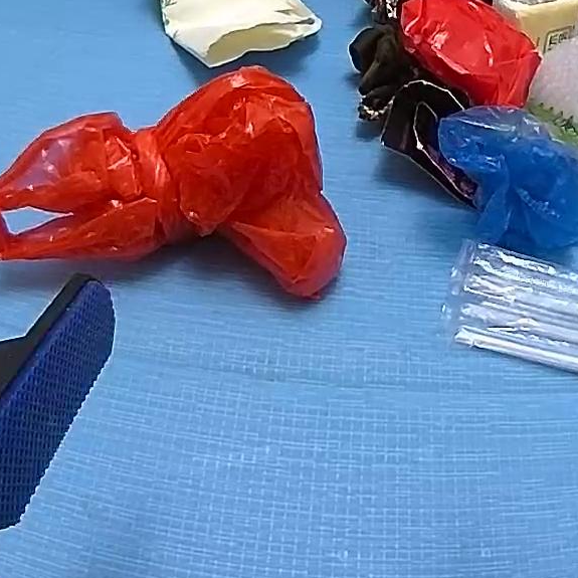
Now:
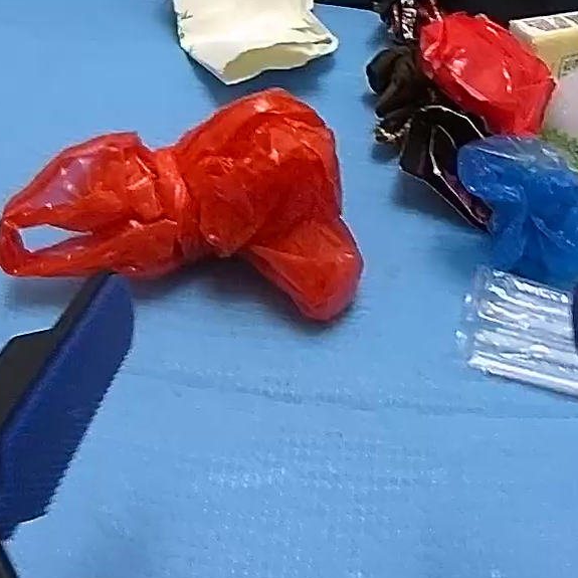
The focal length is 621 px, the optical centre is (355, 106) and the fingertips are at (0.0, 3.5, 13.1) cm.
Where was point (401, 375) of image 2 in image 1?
[386, 351]
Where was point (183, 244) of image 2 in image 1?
[164, 223]
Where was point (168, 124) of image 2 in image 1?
[152, 108]
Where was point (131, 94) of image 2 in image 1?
[113, 80]
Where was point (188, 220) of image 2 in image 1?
[168, 199]
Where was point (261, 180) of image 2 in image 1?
[238, 154]
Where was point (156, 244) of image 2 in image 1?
[137, 224]
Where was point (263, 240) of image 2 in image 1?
[243, 216]
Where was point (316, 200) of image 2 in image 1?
[294, 175]
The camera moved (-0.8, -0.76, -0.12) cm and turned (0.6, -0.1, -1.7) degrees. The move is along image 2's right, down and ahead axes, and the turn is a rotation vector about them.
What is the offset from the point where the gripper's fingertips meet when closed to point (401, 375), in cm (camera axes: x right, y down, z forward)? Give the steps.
Match in image 1: (386, 351)
Lens distortion: too large to triangulate
Depth ≈ 22.2 cm
Right of the camera ≈ 1.8 cm
Down from the camera ≈ 10.3 cm
From the fingertips = (right, down, depth) - fingertips = (1.8, 10.3, 22.2) - (0.0, 3.5, 13.1) = (1.8, 6.8, 9.1) cm
Would the fingertips close on that exact spot? no
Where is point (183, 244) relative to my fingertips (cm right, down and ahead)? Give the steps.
Match in image 1: (164, 223)
Lens distortion: small
With the camera's turn undone = (164, 223) rotated by (-0.6, 0.1, 1.7) degrees = (161, 224)
Shift in x = 161 - 183 = -22 px
Pixels from centre = 161 - 355 = -194 px
Depth = (focal length * move right - pixels from centre * move ahead) / shift = (621 * (-0.8) - (-194) * (-0.12)) / (-22) = (-496.8 - 23.28) / (-22) = -520.08 / (-22) = 23.6 cm
Right of the camera ≈ -6.8 cm
Down from the camera ≈ 5.5 cm
From the fingertips = (right, down, depth) - fingertips = (-6.8, 5.5, 23.6) - (0.0, 3.5, 13.1) = (-6.8, 2.0, 10.5) cm
Would the fingertips close on that exact spot? no
